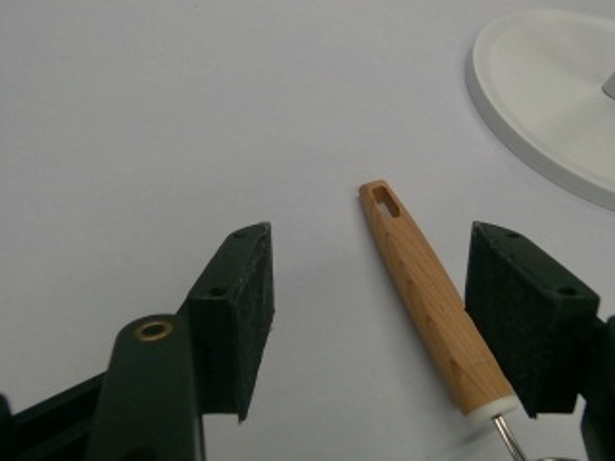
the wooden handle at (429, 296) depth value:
168mm
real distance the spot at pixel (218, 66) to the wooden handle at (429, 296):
201mm
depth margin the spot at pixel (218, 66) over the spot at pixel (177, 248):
77mm
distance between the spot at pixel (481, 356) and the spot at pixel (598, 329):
92mm
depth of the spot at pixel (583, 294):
67mm
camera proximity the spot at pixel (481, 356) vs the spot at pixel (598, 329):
the spot at pixel (598, 329)
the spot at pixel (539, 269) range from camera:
76mm
